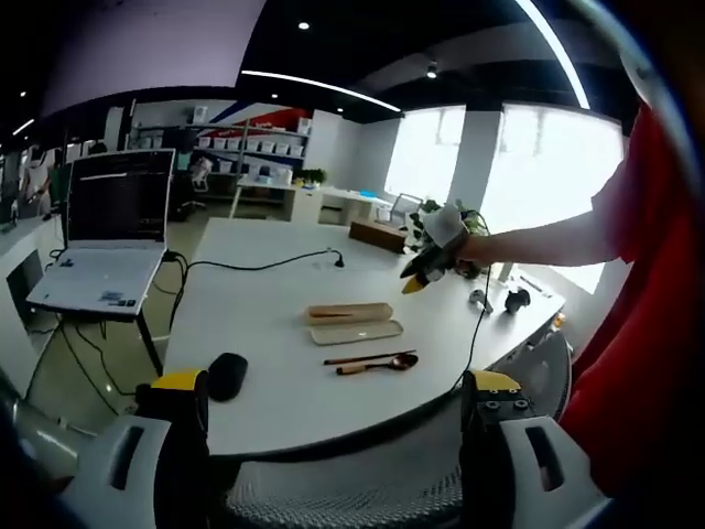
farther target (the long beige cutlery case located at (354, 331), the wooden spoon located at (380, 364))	The long beige cutlery case.
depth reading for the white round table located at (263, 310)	540mm.
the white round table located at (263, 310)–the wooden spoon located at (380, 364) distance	302mm.
